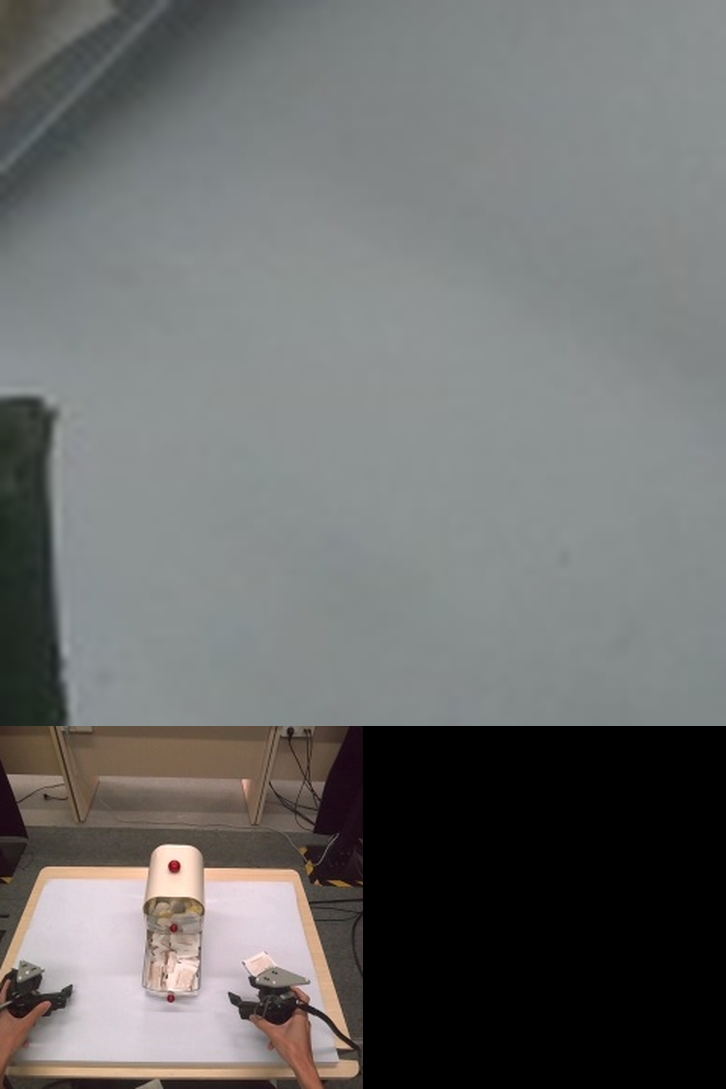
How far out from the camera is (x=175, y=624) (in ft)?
0.508

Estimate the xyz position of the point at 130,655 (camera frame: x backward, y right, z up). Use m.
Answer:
(-0.153, -0.022, -0.028)

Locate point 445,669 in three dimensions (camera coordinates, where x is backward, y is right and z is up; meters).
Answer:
(-0.151, 0.008, -0.029)

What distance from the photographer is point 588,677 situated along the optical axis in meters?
0.150

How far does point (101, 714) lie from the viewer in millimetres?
150

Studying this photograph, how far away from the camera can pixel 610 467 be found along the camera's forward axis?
0.537ft

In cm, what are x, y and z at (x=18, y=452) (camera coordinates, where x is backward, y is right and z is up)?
(-9.0, -1.9, -0.5)

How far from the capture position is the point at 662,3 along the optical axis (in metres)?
0.203

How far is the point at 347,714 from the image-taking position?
0.489 ft

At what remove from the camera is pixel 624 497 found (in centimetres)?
16.2

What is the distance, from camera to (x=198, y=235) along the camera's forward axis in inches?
7.24

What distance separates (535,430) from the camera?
16.6cm
